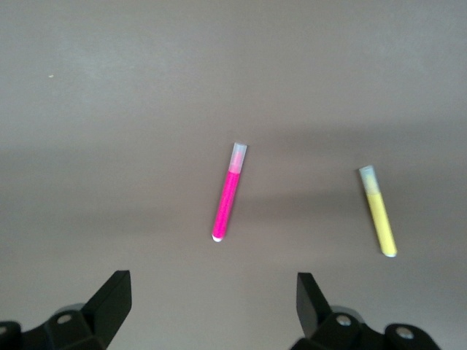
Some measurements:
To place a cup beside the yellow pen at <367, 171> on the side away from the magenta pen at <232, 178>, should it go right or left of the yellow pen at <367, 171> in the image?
right
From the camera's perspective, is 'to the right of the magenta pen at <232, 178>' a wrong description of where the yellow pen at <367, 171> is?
no
